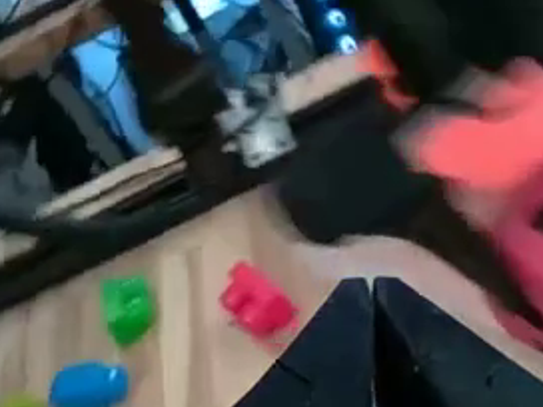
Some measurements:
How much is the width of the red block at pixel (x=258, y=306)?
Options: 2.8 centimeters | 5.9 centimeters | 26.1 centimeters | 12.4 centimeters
5.9 centimeters
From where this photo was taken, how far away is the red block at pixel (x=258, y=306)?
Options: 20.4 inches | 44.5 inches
20.4 inches
